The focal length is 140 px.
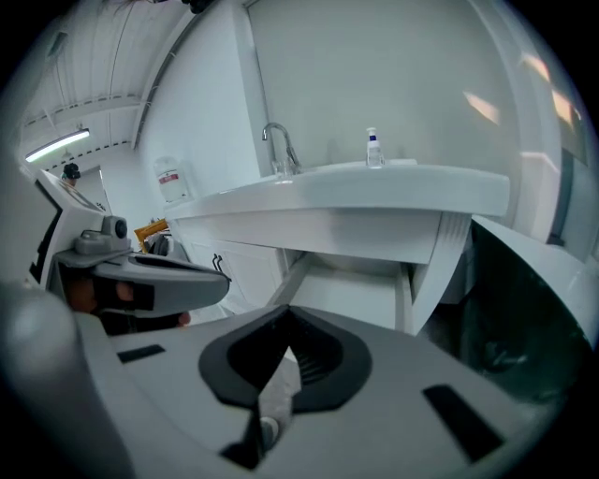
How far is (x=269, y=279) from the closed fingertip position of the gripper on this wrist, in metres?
0.289

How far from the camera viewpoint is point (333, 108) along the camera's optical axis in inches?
22.58

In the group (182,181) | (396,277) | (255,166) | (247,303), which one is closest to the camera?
(396,277)

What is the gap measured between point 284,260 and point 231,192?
0.192 meters

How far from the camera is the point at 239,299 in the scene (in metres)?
0.586

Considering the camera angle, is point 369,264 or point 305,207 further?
point 369,264

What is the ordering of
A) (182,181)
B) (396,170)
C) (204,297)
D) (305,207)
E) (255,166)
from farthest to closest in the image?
(182,181), (255,166), (305,207), (396,170), (204,297)

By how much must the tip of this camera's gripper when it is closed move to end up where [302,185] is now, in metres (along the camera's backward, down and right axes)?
(-0.069, -0.121, 0.015)

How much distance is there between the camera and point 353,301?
28.1 cm

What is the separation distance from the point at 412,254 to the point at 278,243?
245 mm

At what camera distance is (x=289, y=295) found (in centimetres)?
30.5

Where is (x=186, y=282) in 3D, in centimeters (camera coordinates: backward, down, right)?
(-8.2, 3.0, -7.6)

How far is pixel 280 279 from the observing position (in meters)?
0.354

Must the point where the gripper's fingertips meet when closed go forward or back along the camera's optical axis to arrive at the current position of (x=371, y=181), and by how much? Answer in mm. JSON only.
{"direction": "forward", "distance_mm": 28}

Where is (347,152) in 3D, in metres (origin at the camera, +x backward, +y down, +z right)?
(-0.652, -0.455, 0.271)

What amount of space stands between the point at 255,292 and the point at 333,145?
2.605 feet

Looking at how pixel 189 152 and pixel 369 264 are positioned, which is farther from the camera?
pixel 189 152

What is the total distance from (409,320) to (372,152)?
504mm

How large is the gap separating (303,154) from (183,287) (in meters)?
0.872

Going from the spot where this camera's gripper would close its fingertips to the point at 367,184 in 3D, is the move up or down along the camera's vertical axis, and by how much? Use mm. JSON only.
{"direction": "up", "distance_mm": 112}

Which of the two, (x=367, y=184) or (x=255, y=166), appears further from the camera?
(x=255, y=166)

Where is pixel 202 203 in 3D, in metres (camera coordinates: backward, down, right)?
(-0.311, -0.088, -0.234)

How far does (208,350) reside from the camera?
48 millimetres

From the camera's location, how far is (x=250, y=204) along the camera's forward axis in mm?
235

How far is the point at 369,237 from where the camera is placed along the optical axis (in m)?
0.202

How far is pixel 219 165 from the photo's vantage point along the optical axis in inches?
35.88

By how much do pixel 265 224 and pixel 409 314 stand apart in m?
0.308
